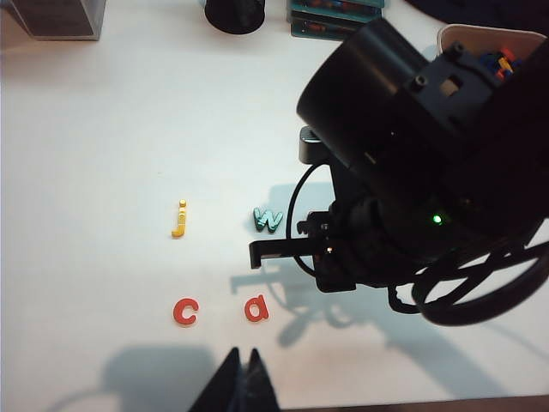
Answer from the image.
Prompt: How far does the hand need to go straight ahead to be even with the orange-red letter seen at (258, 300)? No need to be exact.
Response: Roughly 23 cm.

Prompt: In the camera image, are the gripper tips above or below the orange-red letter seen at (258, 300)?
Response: Below.

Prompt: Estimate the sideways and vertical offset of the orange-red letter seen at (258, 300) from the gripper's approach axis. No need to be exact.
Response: Left by 2 cm and down by 19 cm.

